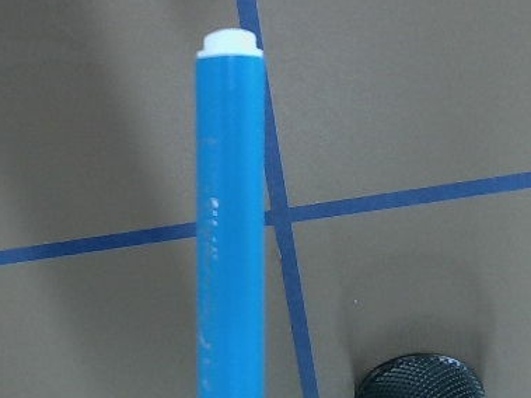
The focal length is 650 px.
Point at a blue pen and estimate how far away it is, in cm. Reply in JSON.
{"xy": [231, 59], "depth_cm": 11.9}
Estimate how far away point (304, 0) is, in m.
0.326
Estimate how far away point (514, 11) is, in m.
0.322
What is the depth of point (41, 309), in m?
0.413
